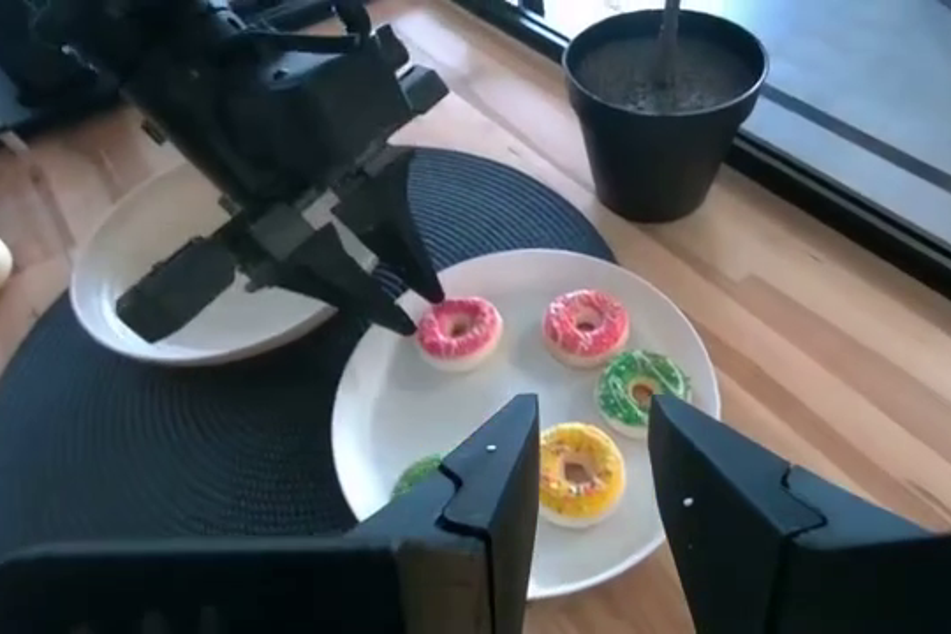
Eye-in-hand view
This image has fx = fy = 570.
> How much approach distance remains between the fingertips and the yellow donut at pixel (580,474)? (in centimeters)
13.1
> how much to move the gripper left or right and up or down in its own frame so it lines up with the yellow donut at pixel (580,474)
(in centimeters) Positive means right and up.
(0.5, -10.7)
